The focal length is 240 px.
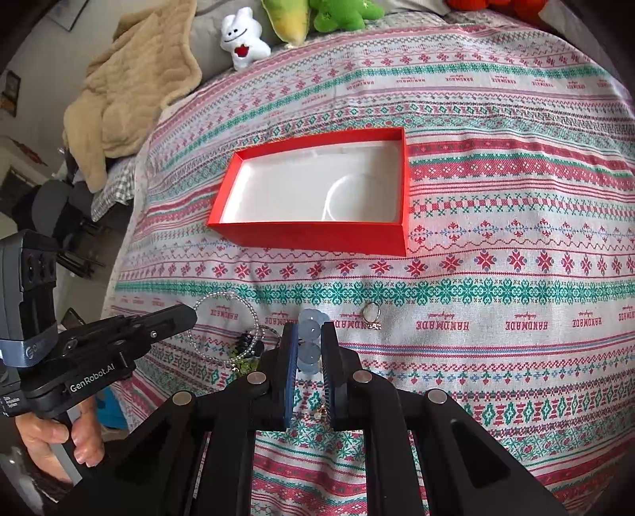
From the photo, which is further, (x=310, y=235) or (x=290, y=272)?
(x=290, y=272)

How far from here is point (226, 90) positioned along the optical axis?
14.92 inches

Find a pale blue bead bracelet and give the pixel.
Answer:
(310, 331)

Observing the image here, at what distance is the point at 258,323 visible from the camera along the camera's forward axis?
0.230 m

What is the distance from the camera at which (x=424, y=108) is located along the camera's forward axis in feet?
0.712

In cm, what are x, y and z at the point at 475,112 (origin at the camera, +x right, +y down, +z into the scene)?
(19.2, -18.2, 19.2)

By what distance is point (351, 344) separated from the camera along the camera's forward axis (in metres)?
0.187

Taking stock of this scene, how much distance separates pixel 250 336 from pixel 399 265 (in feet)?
0.486

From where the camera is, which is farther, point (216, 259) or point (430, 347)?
point (216, 259)

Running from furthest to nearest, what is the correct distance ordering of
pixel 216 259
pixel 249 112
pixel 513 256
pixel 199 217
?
pixel 249 112
pixel 199 217
pixel 216 259
pixel 513 256

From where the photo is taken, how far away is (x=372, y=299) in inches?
7.31

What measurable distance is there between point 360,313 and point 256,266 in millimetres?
118

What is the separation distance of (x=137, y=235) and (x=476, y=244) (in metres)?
0.539

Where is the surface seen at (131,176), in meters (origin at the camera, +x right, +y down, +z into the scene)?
(-0.628, -0.323, 0.643)

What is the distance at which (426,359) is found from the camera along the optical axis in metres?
0.154

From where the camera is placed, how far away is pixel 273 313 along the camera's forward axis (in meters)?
0.226

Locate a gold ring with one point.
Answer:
(372, 313)

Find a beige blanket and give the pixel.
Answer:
(131, 87)

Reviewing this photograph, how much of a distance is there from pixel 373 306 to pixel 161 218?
366 millimetres

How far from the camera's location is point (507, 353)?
127 mm
